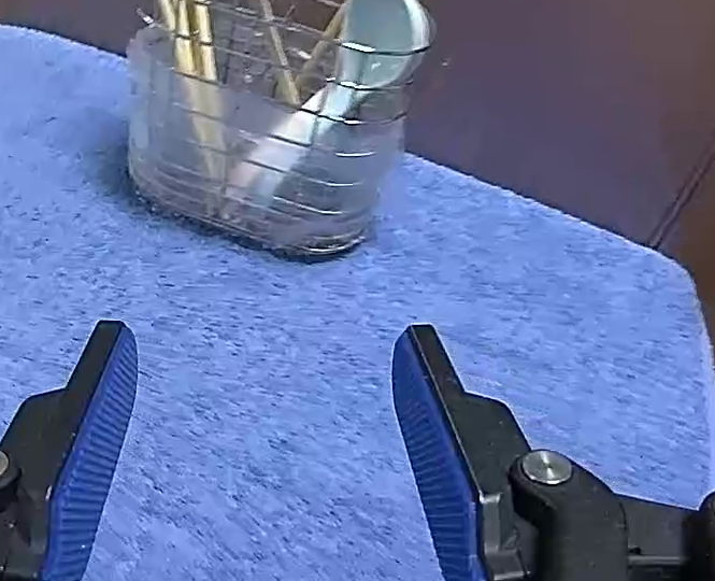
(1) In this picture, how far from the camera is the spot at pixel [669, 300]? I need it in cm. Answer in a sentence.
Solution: The estimated depth of the spot at pixel [669, 300] from the camera is 42.5 centimeters.
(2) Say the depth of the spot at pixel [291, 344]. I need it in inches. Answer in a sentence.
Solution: The camera is separated from the spot at pixel [291, 344] by 12.7 inches.
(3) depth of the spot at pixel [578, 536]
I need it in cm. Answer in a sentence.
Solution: Measured from the camera, the spot at pixel [578, 536] is 7.3 centimeters away.
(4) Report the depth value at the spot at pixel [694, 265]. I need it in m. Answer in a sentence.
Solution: Looking through the camera, the spot at pixel [694, 265] is about 0.471 meters away.
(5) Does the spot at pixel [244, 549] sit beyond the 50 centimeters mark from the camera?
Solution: No.
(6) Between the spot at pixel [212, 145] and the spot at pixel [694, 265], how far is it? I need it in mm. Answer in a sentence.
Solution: The estimated distance from the spot at pixel [212, 145] to the spot at pixel [694, 265] is 374 millimeters.
